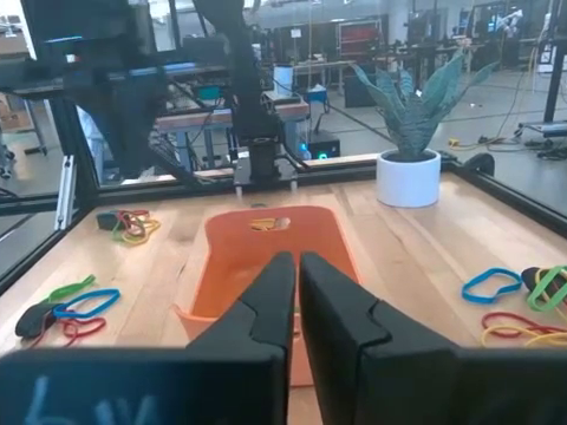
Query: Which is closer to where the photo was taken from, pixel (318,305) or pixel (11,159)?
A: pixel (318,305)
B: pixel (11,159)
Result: A
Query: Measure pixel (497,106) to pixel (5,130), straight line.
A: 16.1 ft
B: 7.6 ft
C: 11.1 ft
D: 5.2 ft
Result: A
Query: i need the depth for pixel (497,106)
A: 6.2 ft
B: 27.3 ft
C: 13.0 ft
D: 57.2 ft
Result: C
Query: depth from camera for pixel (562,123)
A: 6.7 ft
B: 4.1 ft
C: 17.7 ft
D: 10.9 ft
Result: D
